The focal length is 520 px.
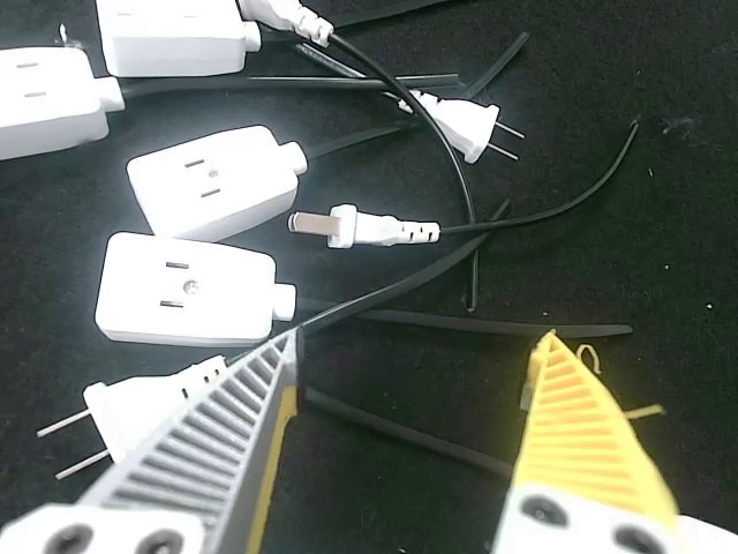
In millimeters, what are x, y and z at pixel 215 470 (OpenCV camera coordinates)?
(-23, 32, 85)

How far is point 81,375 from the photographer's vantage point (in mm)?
160

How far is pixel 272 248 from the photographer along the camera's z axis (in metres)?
0.186

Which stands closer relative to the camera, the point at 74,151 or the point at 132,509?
the point at 132,509

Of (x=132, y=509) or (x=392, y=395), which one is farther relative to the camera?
(x=392, y=395)

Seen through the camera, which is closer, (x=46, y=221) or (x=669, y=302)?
(x=46, y=221)

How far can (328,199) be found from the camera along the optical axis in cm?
19.7

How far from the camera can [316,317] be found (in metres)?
0.168

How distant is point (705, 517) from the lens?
182 millimetres

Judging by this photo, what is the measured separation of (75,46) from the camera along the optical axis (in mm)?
195

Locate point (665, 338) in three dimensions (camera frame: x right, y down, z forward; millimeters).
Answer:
(120, 27, 204)

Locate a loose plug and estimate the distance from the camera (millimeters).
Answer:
(140,404), 149 millimeters

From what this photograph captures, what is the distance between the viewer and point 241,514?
0.270 feet

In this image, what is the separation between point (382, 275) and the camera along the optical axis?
190 millimetres

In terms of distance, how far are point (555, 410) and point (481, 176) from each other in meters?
0.132

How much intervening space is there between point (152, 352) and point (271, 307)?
1.62 inches

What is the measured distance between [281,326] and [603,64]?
202mm

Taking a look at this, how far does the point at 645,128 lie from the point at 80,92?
0.234 meters
